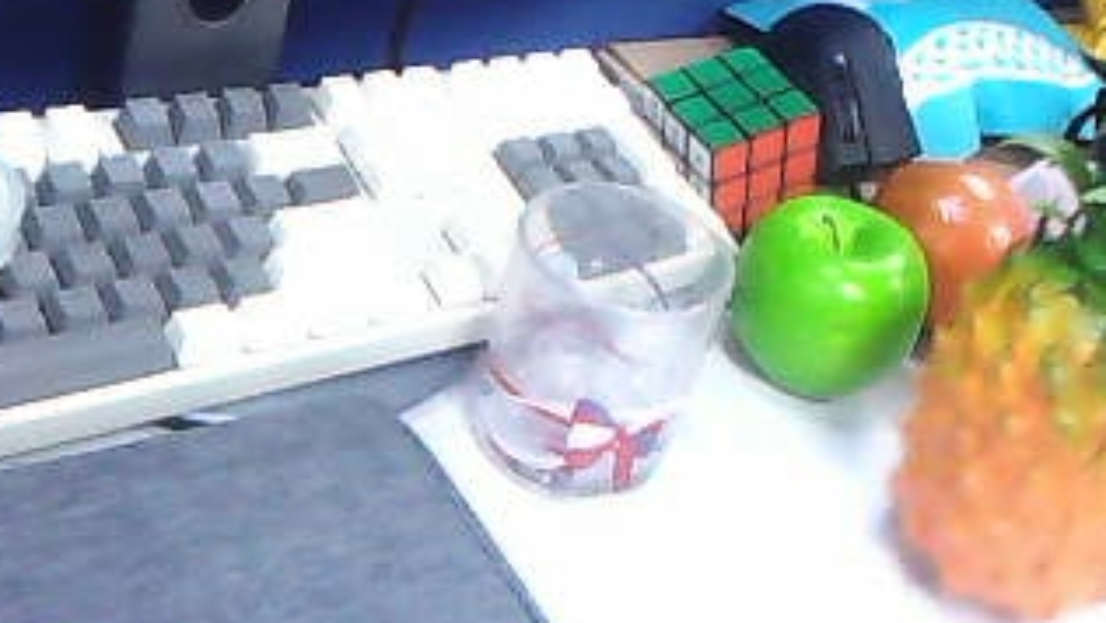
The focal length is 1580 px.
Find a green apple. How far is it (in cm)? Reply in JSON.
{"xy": [831, 295], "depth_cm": 62.8}
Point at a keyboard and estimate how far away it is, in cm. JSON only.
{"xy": [26, 239], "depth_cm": 53.8}
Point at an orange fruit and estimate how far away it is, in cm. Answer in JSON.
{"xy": [957, 225], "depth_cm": 68.5}
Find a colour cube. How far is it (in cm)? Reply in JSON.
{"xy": [719, 127], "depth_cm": 67.9}
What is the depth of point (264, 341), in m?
0.54
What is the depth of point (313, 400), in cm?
54.4
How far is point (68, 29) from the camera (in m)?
0.63
